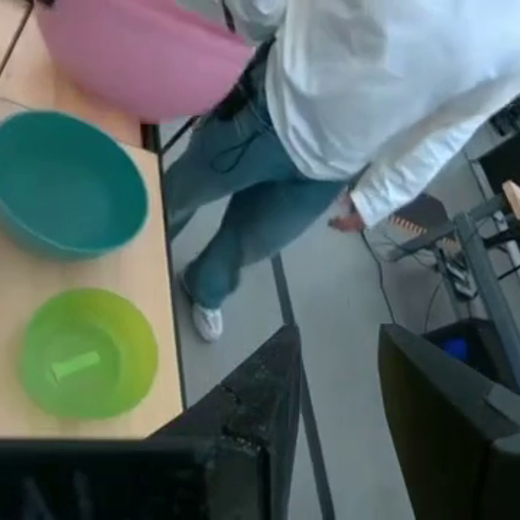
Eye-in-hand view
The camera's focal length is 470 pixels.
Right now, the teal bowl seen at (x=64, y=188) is 44.6 centimeters from the gripper tips.
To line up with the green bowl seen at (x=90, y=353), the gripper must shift left.
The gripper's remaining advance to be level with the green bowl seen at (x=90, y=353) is 28.8 centimeters.
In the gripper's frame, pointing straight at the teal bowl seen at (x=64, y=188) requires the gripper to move down.
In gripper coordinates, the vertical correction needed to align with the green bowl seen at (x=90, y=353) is 18.1 centimeters down.
